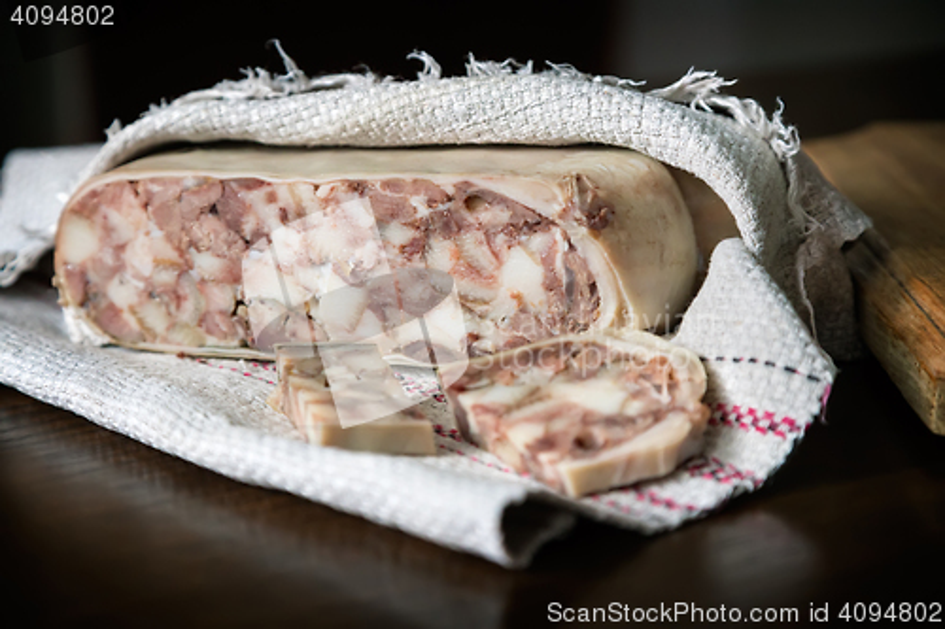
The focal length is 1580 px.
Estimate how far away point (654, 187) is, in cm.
43.9
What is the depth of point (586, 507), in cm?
35.9
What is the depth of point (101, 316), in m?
0.478
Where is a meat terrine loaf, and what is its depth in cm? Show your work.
Location: (361, 231)
Endpoints: (55, 259), (690, 237)
Size in pixels = √((690 - 55)² + (259 - 237)²) = 635 px
Physical size ≈ 18.0 cm
Depth = focal length · physical size / size in pixels = 1580 · 18.0 / 635 = 44.8 cm
